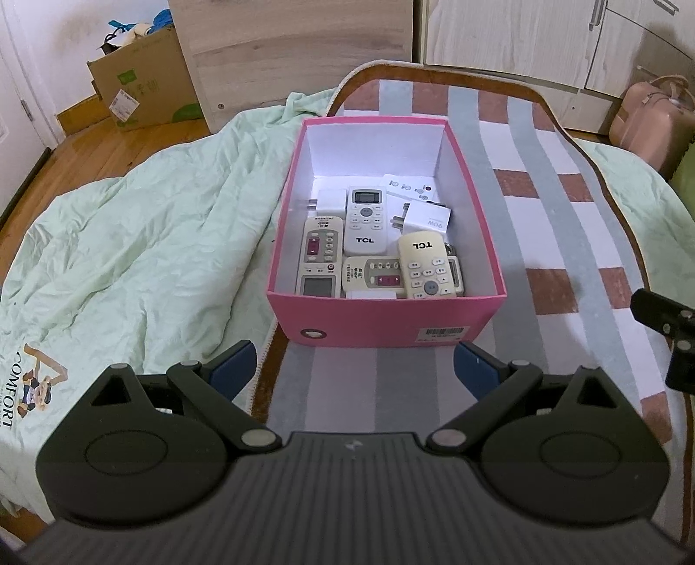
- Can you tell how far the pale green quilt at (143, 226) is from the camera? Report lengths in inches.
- 16.8 in
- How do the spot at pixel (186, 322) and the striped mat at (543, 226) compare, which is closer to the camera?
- the spot at pixel (186, 322)
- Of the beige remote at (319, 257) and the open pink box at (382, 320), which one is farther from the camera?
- the beige remote
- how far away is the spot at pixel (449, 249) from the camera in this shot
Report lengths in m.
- 0.404 m
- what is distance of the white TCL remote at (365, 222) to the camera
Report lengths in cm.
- 42.0 cm
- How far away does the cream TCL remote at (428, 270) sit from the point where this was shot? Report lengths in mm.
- 350 mm
